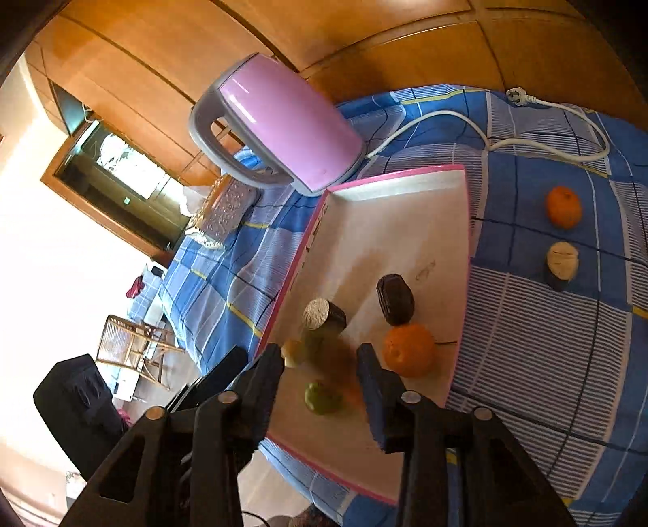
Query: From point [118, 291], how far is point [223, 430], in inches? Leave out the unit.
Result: 112.1
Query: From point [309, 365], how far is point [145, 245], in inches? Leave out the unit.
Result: 101.8
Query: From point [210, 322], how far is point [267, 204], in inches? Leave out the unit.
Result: 10.3
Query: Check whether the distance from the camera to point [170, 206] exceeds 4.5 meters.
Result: no
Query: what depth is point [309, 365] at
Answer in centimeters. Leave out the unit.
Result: 23.9
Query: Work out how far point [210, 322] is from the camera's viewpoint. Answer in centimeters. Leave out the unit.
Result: 41.9
